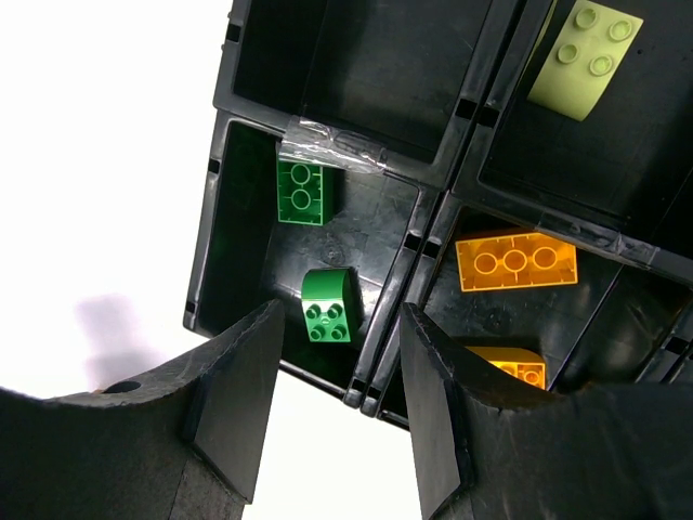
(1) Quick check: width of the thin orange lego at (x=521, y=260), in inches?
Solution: My estimate is 1.2 in.
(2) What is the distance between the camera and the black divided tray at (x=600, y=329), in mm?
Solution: I'd estimate 254 mm.
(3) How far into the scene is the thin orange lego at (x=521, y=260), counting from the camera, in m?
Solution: It's 0.241 m away.
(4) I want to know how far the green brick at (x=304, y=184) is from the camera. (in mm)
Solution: It's about 270 mm away.
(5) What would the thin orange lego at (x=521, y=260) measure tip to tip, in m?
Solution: Roughly 0.063 m at its longest.
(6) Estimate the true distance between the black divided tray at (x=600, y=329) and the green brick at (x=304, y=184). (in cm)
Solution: Roughly 20.1 cm in a straight line.
